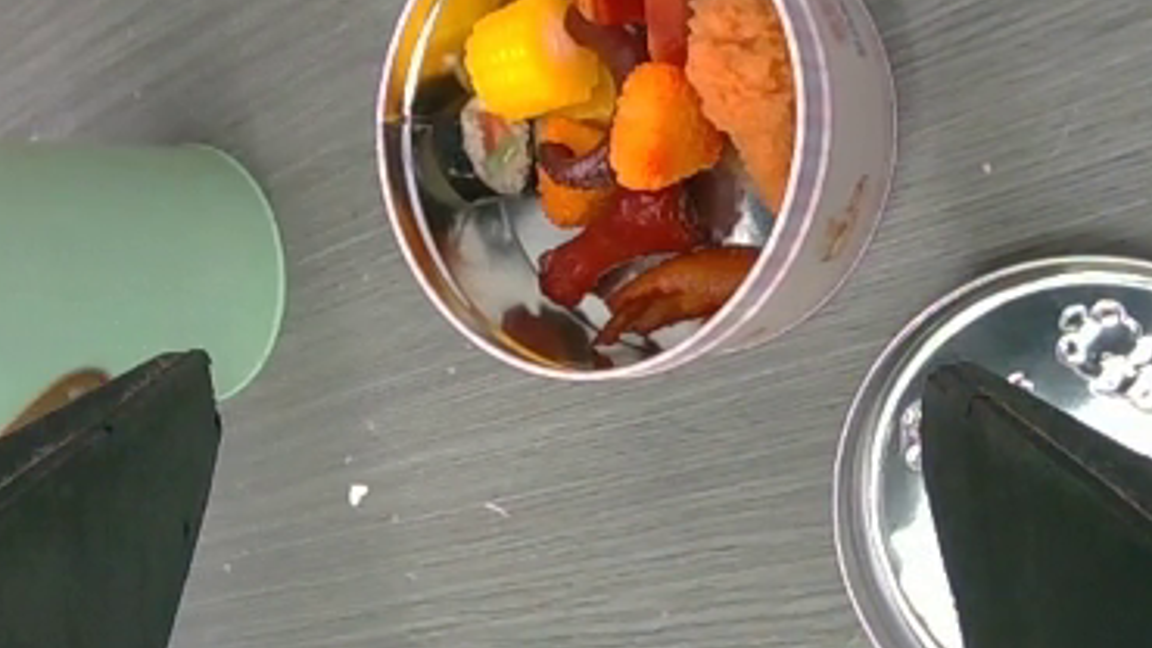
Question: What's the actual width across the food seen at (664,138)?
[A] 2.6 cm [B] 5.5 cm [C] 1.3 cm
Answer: A

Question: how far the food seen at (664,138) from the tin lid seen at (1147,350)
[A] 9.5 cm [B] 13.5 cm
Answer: B

